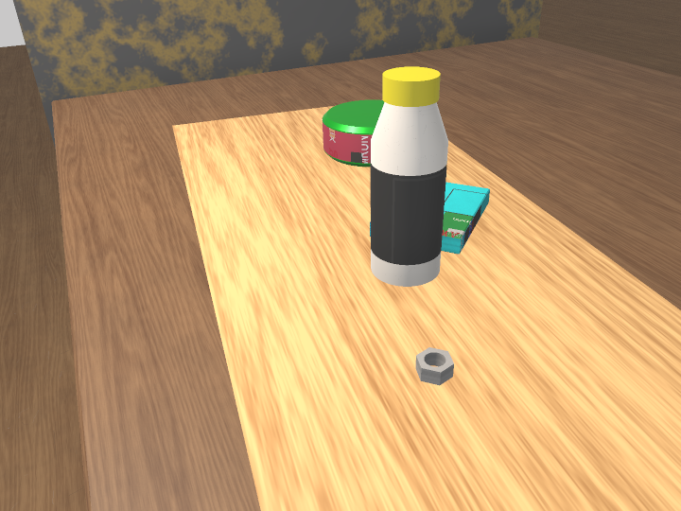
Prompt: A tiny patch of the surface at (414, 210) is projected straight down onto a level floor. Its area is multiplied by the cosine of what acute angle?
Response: 90°.

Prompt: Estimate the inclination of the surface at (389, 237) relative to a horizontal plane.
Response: 90°.

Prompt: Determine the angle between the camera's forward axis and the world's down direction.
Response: 59°.

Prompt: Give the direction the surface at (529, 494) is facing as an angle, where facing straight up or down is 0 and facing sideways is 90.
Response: 0°.

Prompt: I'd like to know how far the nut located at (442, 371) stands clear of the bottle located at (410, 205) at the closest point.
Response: 6.6cm.

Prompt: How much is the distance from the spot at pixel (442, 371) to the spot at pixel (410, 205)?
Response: 9.5cm.

